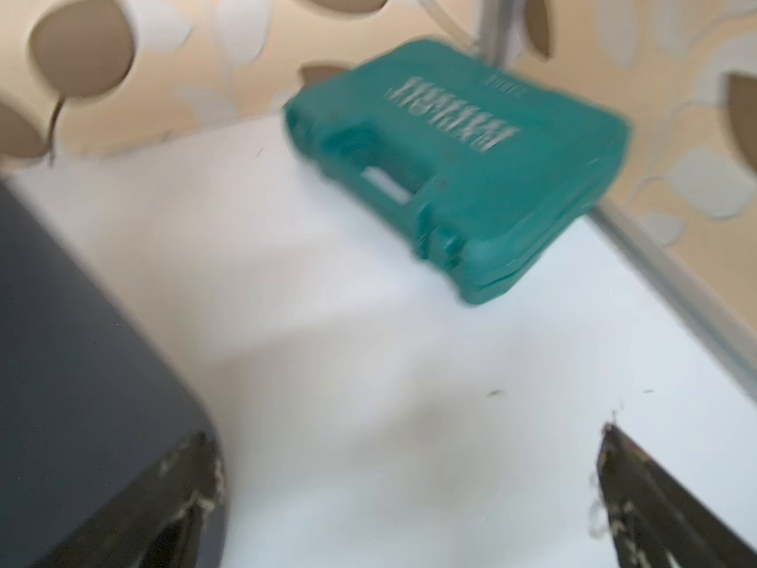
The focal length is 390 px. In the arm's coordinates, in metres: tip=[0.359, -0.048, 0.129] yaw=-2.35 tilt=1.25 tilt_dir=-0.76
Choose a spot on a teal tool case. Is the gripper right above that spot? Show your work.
Teal tool case: at (457, 162)
Spot straight below the gripper: (415, 548)
Gap right in the picture ≈ 0.030 m
Gap up in the picture ≈ 0.180 m
Picture right, in the arm's axes = (cos(yaw), sin(yaw)) = (cos(-2.35), sin(-2.35)) = (-0.703, -0.711)
Picture up, in the arm's axes = (-sin(yaw), cos(yaw)) = (0.711, -0.703)
Move = gap right × picture right + gap up × picture up = 0.030 × (-0.703, -0.711) + 0.180 × (0.711, -0.703) = (0.107, -0.148) m
Target = tip + move = (0.359, -0.048) + (0.107, -0.148) = (0.466, -0.196) m
Distance to move = √(0.107² + (-0.148)²) = 0.183 m
Lined up (within 0.02 m)? 0.183 ≥ 0.02, so no
